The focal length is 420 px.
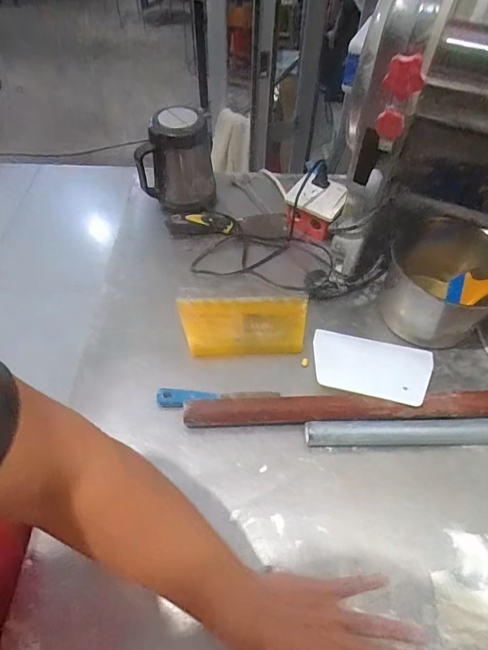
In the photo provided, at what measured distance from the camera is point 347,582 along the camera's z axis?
0.383m

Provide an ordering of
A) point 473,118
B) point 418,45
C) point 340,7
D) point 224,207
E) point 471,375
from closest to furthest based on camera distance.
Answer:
point 418,45, point 473,118, point 471,375, point 224,207, point 340,7

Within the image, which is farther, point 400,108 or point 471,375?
point 471,375

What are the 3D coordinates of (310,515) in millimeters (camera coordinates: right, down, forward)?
(70, 201, 439)

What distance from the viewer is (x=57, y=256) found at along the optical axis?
1590mm

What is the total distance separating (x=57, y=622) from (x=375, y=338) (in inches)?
18.62

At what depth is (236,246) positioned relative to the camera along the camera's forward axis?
659 millimetres

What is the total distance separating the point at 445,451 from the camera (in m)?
0.471

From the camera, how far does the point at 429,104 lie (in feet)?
1.362

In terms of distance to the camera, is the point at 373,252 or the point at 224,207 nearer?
the point at 373,252

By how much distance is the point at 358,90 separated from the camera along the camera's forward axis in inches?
17.61

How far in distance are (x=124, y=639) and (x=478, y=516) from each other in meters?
0.369

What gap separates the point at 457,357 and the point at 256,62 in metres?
0.642

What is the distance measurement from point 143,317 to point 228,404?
19.2 centimetres

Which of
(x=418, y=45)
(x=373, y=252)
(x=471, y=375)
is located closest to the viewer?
(x=418, y=45)

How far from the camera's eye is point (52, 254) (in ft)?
5.205

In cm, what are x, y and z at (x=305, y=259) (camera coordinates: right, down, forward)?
(9.5, -10.1, 64.0)

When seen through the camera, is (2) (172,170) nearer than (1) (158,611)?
No

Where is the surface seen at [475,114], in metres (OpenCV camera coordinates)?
(0.243, -0.221, 0.437)

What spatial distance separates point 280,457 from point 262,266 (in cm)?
29.1

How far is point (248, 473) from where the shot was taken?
18.28 inches

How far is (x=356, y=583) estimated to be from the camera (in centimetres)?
38.1

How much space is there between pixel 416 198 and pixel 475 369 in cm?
24.3
